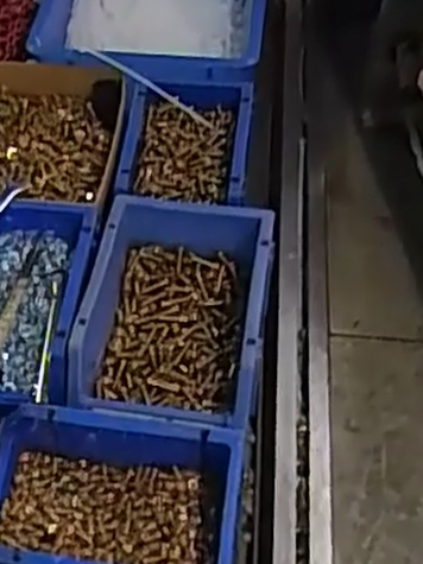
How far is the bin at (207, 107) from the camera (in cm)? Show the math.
Edges: (121, 144), (249, 144)
True span ≈ 10.5 cm
Span in the image = 249 - 121 = 128 px
Focal length ≈ 860 px
Depth = focal length * true span / span in the image = 860 * 10.5 / 128 = 70.5 cm
